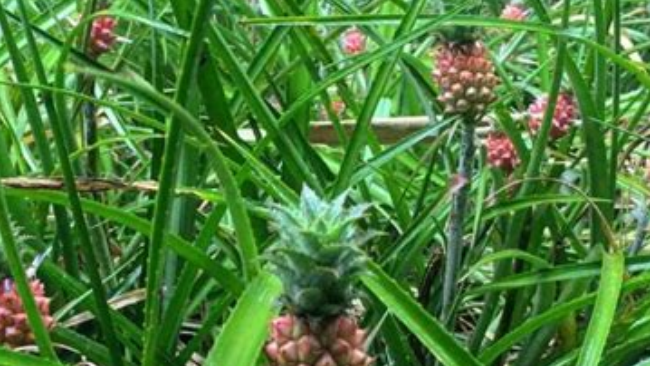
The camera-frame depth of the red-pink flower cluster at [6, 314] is 891 mm.
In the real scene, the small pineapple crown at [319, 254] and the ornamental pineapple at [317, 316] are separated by 27 mm, point to point.
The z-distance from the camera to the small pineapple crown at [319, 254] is 730 mm.
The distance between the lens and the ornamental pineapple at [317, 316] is 737 mm.
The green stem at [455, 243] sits 1050 mm from the camera.
